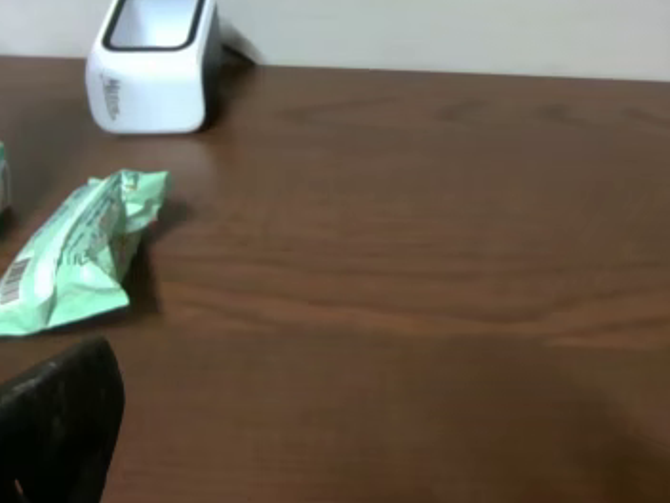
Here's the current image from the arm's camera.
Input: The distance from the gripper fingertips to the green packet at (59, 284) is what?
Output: 10.6 in from the fingertips.
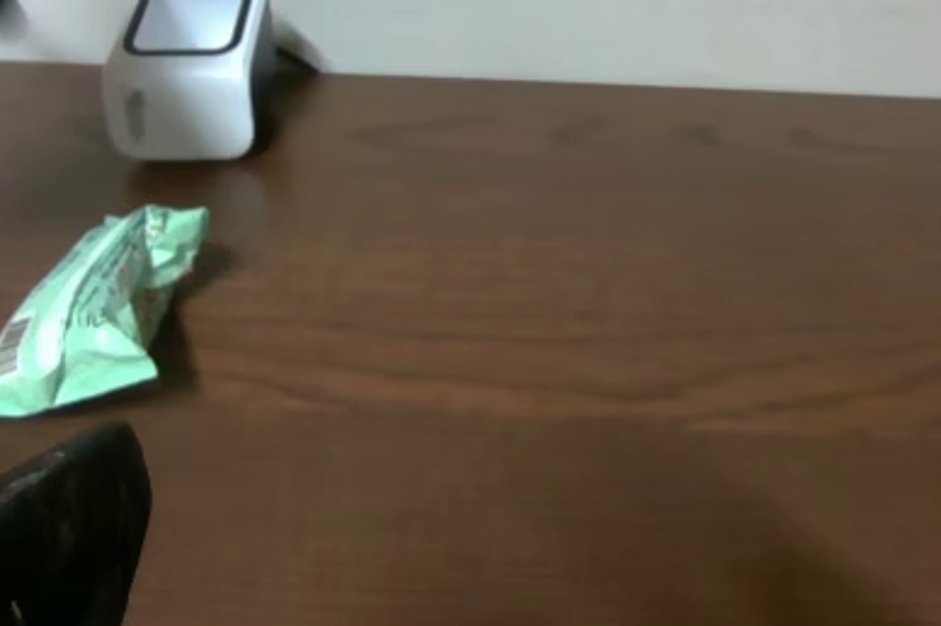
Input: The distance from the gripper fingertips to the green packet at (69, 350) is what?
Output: 10.6 in from the fingertips.
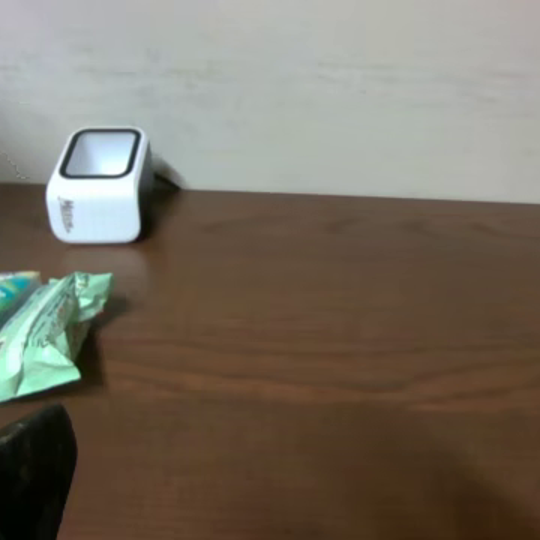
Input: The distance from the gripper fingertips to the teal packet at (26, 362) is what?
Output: 10.6 in from the fingertips.
